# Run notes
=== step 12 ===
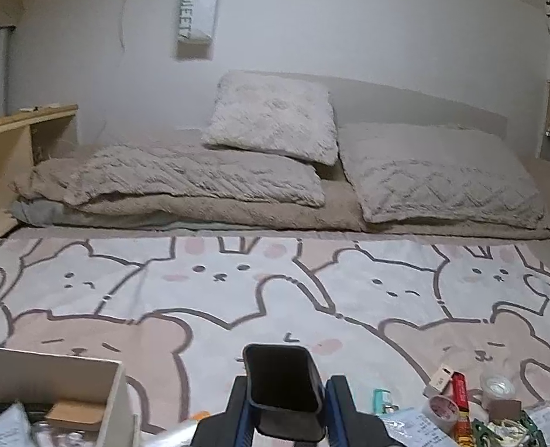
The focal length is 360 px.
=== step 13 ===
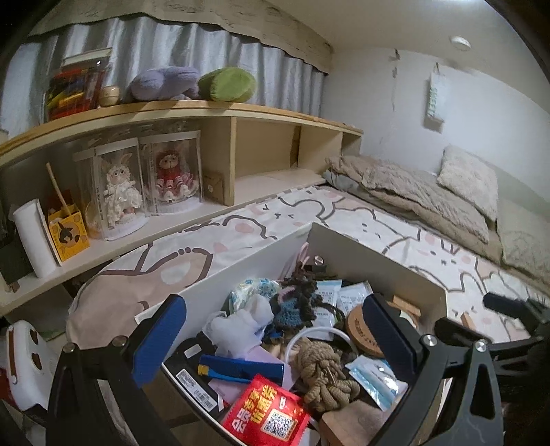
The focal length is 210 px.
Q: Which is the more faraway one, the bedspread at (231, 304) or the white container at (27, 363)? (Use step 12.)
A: Looks like the bedspread.
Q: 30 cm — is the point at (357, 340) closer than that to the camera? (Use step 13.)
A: Yes
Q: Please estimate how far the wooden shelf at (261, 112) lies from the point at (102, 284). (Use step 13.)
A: Roughly 55.8 cm.
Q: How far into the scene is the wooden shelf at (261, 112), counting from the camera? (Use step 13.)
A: About 51.3 cm.
